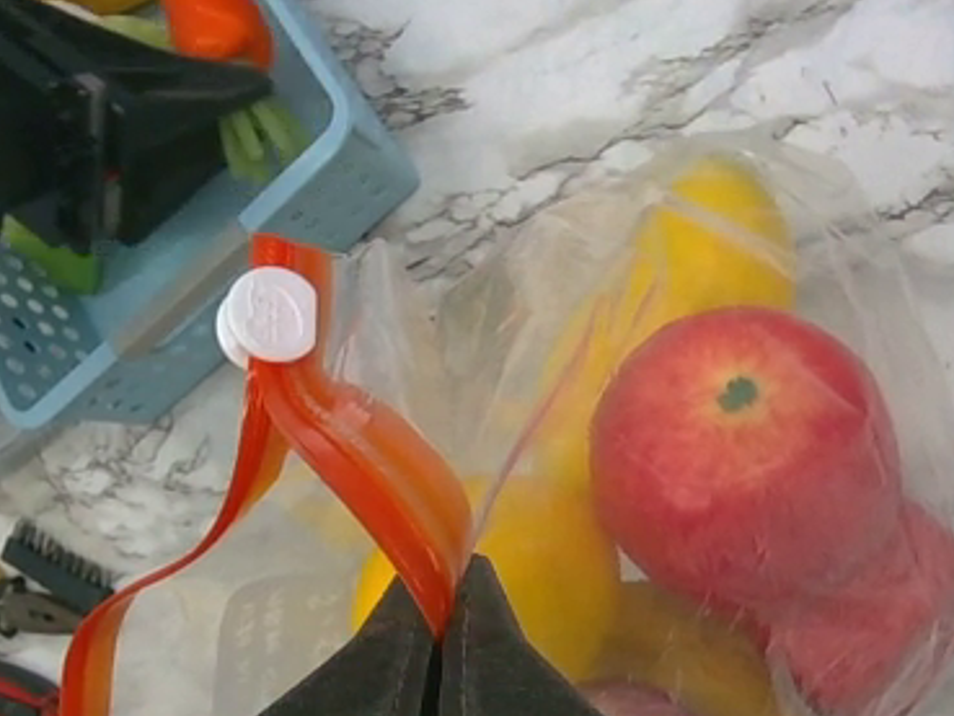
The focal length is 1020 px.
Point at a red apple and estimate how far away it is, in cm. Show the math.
Pixel: (740, 432)
Edges: (592, 479), (894, 435)
Size in pixels = sqrt((894 - 592)**2 + (479 - 435)**2) = 305 px
Physical size ~ 7.9 cm
Distance from the camera = focal length * physical size / size in pixels = 1020 * 7.9 / 305 = 26.4 cm
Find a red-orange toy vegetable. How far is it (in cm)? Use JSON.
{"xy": [213, 14], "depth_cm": 43.0}
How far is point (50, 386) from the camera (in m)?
0.478
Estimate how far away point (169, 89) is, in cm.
39.6
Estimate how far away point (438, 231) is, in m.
0.468
